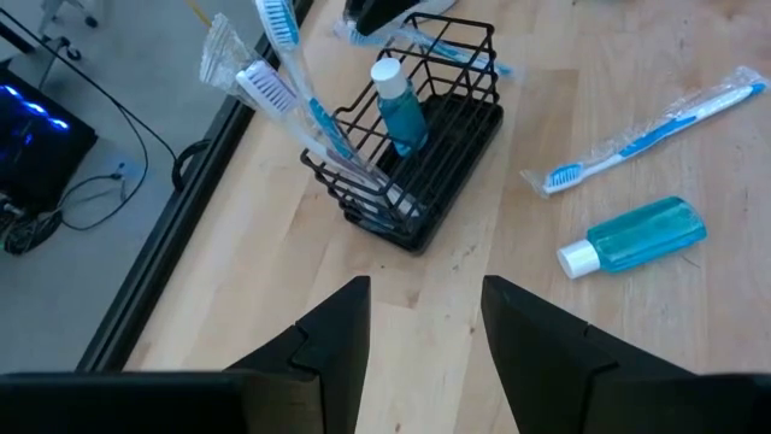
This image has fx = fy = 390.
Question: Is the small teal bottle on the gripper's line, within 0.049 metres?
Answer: Yes

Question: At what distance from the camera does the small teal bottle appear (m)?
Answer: 0.304

